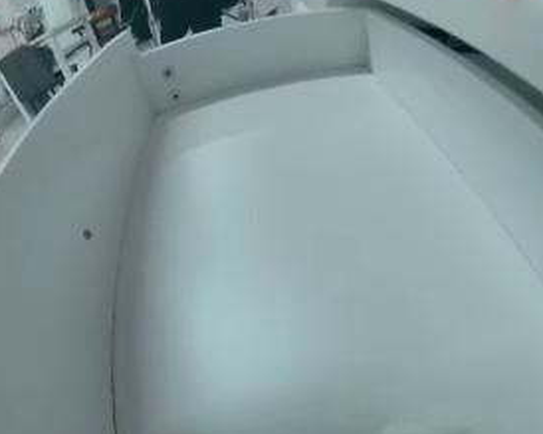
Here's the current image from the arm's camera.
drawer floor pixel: 345,250
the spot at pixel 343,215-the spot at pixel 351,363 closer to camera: The spot at pixel 351,363
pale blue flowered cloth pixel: Not in view
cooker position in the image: Not in frame
